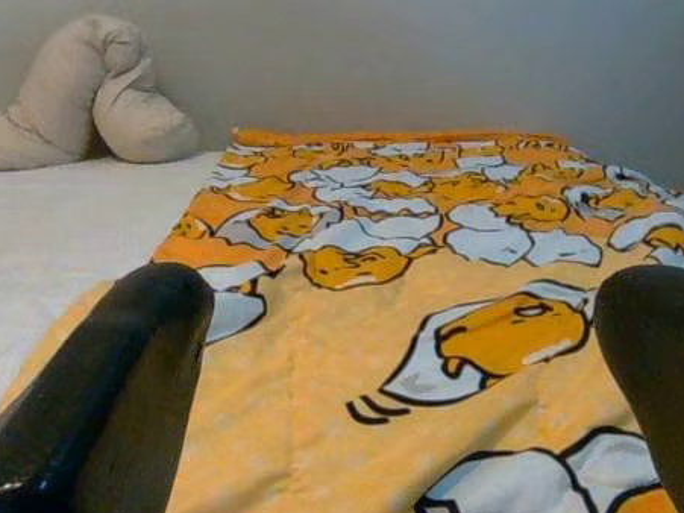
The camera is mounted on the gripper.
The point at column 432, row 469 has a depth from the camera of 0.352 meters.
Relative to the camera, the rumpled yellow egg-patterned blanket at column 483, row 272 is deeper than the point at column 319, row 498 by 0.300 meters.
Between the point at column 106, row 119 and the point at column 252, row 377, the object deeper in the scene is the point at column 106, row 119.
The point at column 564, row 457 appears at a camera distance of 0.361 meters.
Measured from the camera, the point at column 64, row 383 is 0.066 meters away.
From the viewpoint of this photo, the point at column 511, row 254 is 0.685 meters away.
